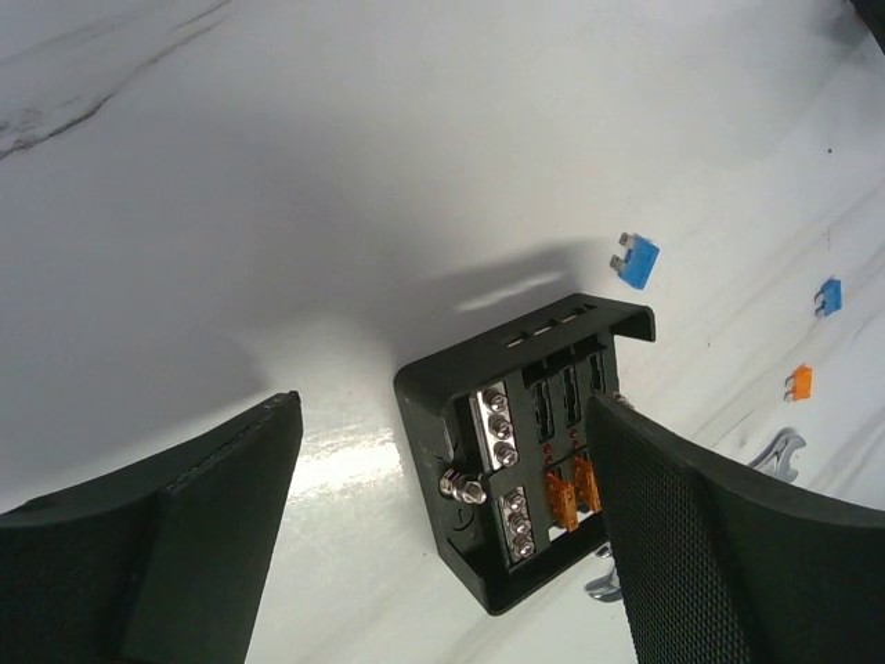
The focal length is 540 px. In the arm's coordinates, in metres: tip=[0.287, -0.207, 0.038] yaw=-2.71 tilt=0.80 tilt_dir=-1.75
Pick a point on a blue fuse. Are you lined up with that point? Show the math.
Blue fuse: at (634, 269)
Where the gripper would land, going straight down: (375, 370)
Offset right in the picture ≈ 0.114 m
Offset up in the picture ≈ 0.026 m
Picture right, in the arm's axes = (cos(yaw), sin(yaw)) = (cos(-2.71), sin(-2.71)) = (-0.908, -0.418)
Picture up, in the arm's axes = (-sin(yaw), cos(yaw)) = (0.418, -0.908)
Move = offset right × picture right + offset up × picture up = 0.114 × (-0.908, -0.418) + 0.026 × (0.418, -0.908) = (-0.093, -0.071) m
Target = tip + move = (0.287, -0.207) + (-0.093, -0.071) = (0.194, -0.278) m
Length of the move = √((-0.093)² + (-0.071)²) = 0.117 m
Lined up (within 0.02 m)? 0.117 ≥ 0.02, so no
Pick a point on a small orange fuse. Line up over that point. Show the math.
Small orange fuse: at (797, 383)
Where the gripper would land, going straight down: (375, 370)
Offset right in the picture ≈ 0.261 m
Offset up in the picture ≈ -0.050 m
Picture right, in the arm's axes = (cos(yaw), sin(yaw)) = (cos(-2.71), sin(-2.71)) = (-0.908, -0.418)
Picture up, in the arm's axes = (-sin(yaw), cos(yaw)) = (0.418, -0.908)
Move = offset right × picture right + offset up × picture up = 0.261 × (-0.908, -0.418) + (-0.050) × (0.418, -0.908) = (-0.258, -0.064) m
Target = tip + move = (0.287, -0.207) + (-0.258, -0.064) = (0.029, -0.271) m
Length of the move = √((-0.258)² + (-0.064)²) = 0.266 m
Lined up before the move (within 0.02 m)? 0.266 ≥ 0.02, so no
